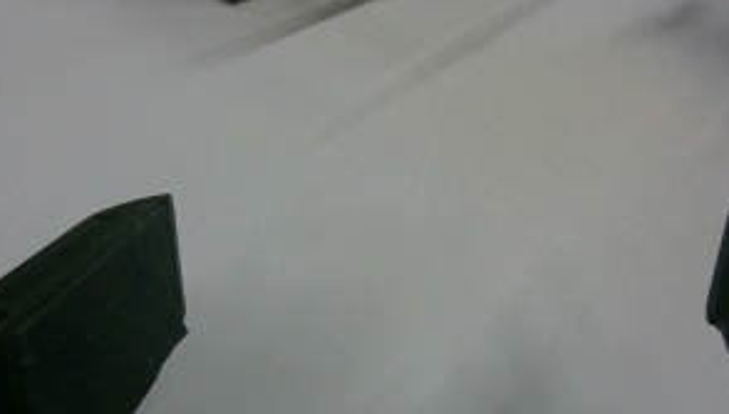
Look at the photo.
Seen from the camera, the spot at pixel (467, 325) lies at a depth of 7 in.
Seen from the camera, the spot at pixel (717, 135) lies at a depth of 10 in.
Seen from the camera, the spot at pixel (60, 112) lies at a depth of 8 in.
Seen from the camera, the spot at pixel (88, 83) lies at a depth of 9 in.
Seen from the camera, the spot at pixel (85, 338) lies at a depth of 3 in.
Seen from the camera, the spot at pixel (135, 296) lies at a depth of 3 in.
